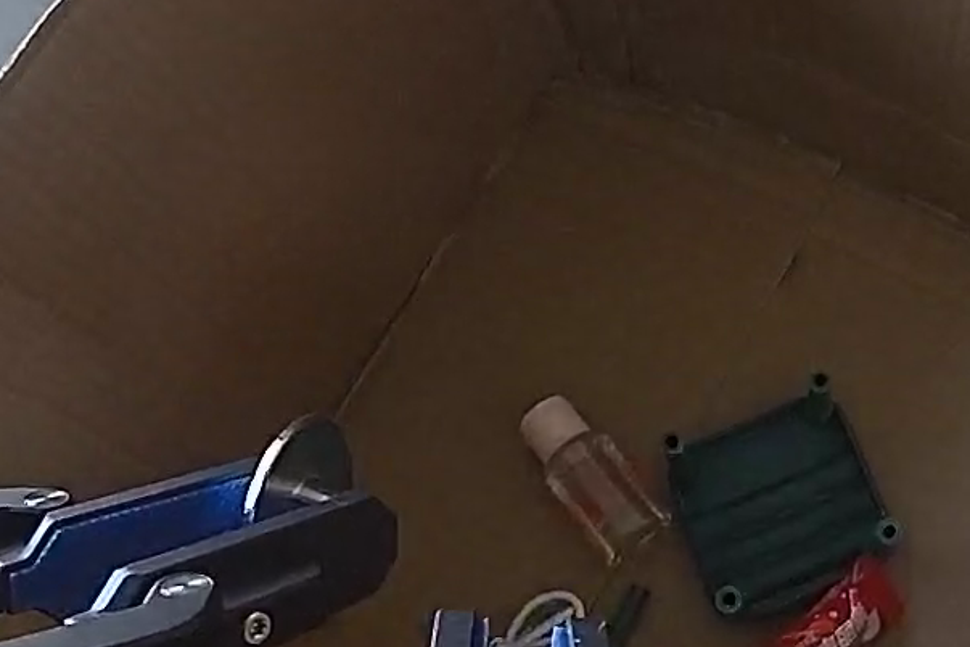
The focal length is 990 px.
Query: In the image, should the green square holder at (779, 519) move up or down to reach the red packet?
Result: down
Query: The gripper's maximum opening is 3.3 cm. Is the green square holder at (779, 519) too wide to go between the fingers?
Result: yes
Query: Should the red packet go left or right if it is to be horizontally centred in this photo?
Result: left
Query: Which side of the image should the green square holder at (779, 519) move toward to become horizontally centred?
Result: left
